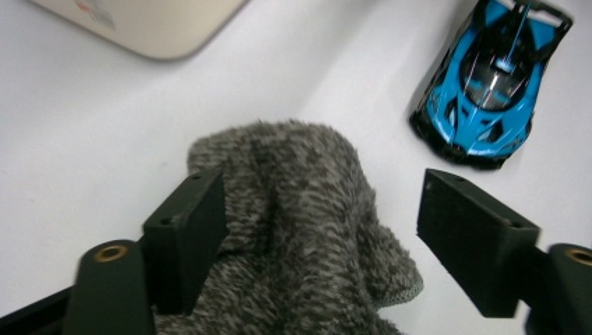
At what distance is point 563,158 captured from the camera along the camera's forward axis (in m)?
0.213

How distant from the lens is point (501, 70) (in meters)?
0.203

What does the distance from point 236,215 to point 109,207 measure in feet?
0.308

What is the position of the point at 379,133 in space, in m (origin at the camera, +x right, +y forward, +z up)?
(0.057, 0.207, 0.024)

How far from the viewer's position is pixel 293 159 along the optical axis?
0.361 feet

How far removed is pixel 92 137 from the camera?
186mm

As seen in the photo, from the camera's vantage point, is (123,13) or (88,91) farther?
(88,91)

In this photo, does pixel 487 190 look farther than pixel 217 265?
Yes

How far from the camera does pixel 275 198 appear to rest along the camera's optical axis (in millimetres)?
122

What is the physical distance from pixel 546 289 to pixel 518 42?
217 mm

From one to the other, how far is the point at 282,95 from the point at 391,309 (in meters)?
0.149

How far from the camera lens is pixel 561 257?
61mm

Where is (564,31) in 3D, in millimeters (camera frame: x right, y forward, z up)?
(199, 223, 101)

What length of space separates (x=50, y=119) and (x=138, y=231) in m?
0.096

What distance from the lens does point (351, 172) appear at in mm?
106

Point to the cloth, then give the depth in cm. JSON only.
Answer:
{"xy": [307, 236], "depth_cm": 9.2}

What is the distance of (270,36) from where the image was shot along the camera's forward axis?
233mm

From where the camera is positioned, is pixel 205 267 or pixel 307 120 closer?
pixel 205 267
